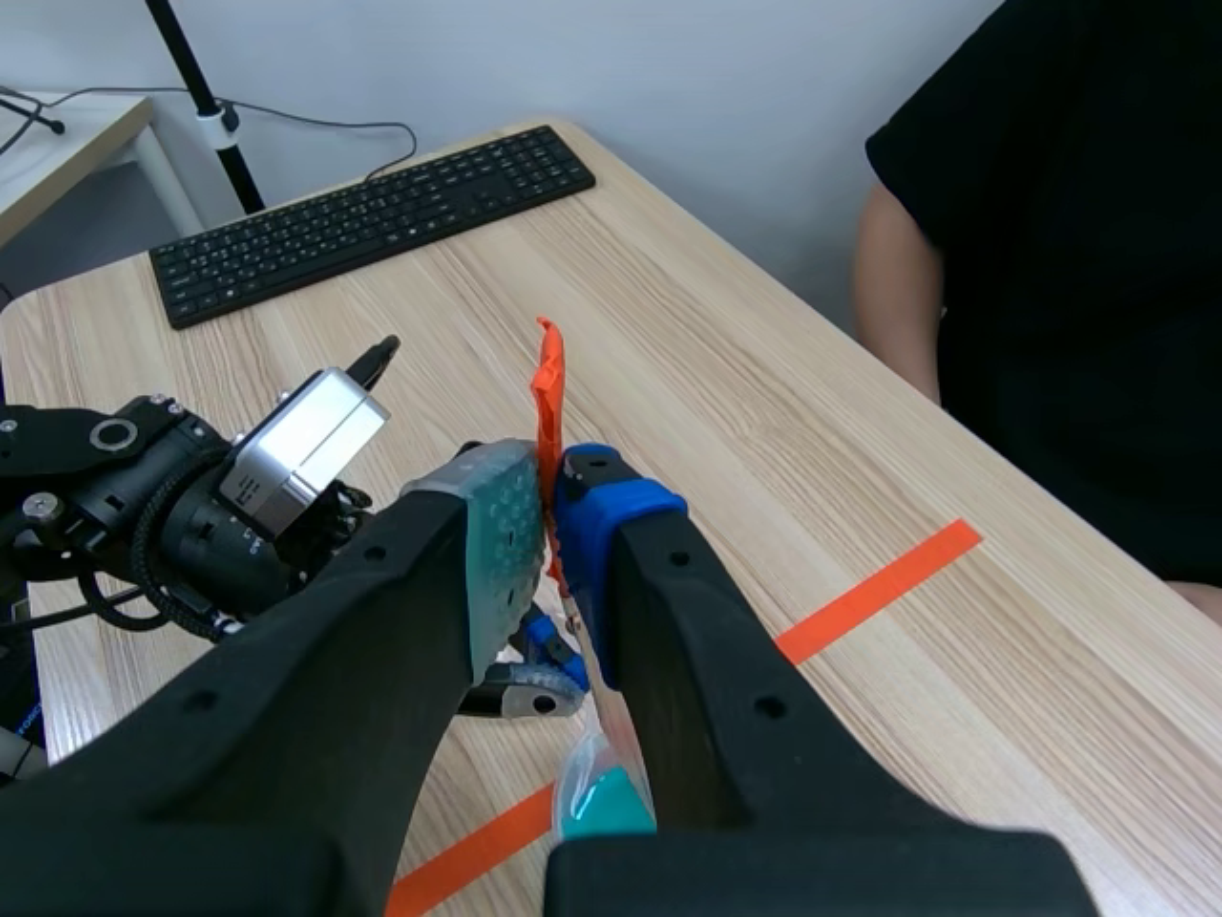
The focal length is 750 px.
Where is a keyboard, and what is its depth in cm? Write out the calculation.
Location: (375, 211)
Edges: (158, 292), (573, 153)
Apparent span = √((573 − 158)² + (292 − 153)²) = 438 px
Real span ≈ 41.6 cm
Depth = focal length × real span / apparent span = 750 × 41.6 / 438 = 71.2 cm
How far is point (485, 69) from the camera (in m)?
0.833
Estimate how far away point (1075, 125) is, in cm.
53.2
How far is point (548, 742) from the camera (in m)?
0.412
